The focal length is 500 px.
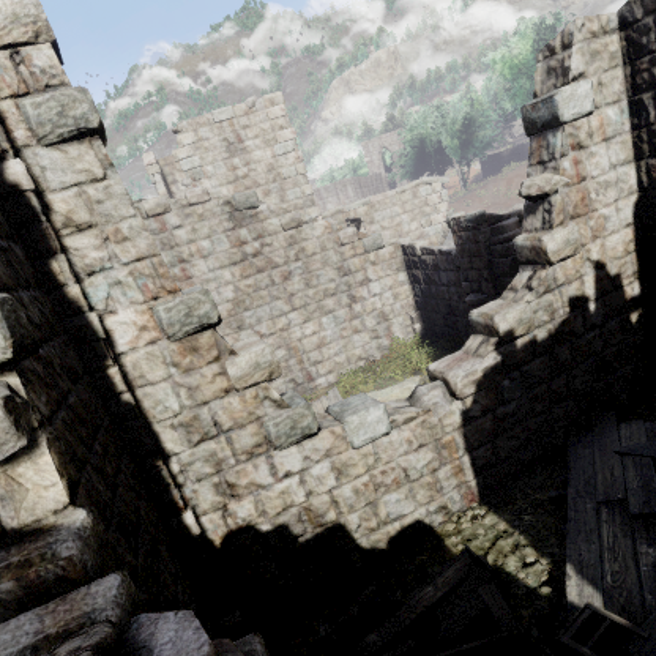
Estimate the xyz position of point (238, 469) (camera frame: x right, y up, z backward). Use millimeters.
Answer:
(-1189, -1926, -6700)

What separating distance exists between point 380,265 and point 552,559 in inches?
474

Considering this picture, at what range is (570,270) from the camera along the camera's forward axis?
8185 mm

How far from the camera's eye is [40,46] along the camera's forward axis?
228 inches

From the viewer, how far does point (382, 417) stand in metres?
7.23

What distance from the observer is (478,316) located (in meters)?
8.20

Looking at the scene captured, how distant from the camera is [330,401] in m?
12.5

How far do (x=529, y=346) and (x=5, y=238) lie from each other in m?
7.05

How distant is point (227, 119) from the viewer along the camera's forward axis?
19909 millimetres

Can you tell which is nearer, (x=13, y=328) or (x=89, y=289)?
(x=13, y=328)

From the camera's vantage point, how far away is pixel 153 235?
48.9 ft

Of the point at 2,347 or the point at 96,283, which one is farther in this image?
the point at 96,283

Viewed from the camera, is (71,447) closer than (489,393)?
Yes

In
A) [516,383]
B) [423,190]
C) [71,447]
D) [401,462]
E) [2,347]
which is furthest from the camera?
[423,190]

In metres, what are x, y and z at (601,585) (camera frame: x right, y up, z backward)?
(3.16, -2.96, -5.37)

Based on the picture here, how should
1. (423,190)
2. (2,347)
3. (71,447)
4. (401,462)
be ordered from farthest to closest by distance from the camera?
(423,190)
(401,462)
(71,447)
(2,347)

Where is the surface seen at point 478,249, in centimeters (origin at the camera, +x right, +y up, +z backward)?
(375, 187, -1260)

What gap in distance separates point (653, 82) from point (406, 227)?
15153 mm

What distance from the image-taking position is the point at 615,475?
22.8 feet

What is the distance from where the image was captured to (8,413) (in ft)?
10.0

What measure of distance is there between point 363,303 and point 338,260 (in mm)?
1635

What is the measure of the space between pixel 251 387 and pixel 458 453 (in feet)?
11.5

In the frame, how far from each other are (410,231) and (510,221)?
10932mm
